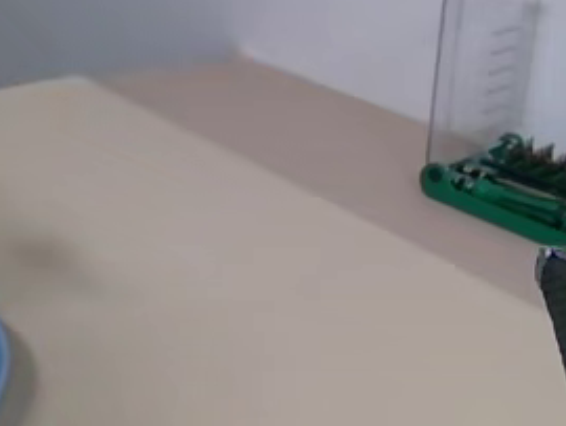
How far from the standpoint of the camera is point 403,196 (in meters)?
0.629

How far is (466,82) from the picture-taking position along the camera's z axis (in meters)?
0.655

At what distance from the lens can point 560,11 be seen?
25.86 inches

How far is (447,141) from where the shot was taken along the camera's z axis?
655 millimetres

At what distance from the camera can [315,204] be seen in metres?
0.601

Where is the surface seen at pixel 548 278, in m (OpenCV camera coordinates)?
(0.032, 0.008, 0.106)

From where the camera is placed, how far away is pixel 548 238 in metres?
0.571

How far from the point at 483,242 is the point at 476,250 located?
0.043 feet

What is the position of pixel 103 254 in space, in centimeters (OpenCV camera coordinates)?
(-11.1, 2.6, 50.4)

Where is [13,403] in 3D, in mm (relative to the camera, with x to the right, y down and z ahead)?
(-124, 89, 371)

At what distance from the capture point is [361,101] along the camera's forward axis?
81.4 cm

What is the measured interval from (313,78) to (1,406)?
0.562 m

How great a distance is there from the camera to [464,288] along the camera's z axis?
51.4 cm

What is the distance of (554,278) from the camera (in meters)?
0.104
